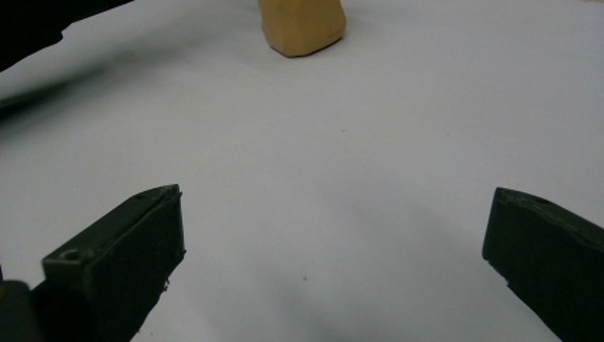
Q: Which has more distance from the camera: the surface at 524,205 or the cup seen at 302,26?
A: the cup seen at 302,26
